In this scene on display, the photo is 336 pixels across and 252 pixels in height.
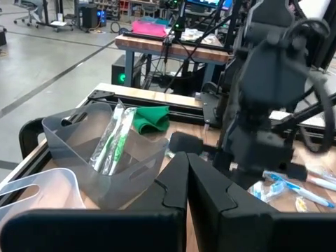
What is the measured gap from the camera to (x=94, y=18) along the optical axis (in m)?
5.35

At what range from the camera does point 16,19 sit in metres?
5.21

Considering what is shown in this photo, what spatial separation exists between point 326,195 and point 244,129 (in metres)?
0.31

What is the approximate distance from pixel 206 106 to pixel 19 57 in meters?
3.82

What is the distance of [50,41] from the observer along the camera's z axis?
4.52 metres

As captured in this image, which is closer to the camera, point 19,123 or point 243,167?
point 243,167

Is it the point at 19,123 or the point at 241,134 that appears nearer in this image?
the point at 241,134

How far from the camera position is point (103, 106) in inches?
18.95

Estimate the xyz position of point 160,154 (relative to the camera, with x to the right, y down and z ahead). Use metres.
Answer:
(-0.012, 0.046, 0.372)

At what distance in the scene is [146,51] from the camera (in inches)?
62.18

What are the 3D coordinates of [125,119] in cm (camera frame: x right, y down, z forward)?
(-8.5, -1.3, 45.6)

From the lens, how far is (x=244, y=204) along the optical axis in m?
0.06

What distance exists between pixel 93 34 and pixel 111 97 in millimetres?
5349

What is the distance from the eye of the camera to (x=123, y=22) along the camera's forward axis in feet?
18.56

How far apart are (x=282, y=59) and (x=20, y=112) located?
249.1cm

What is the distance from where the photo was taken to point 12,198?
288 mm

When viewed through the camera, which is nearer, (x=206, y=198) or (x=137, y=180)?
(x=206, y=198)
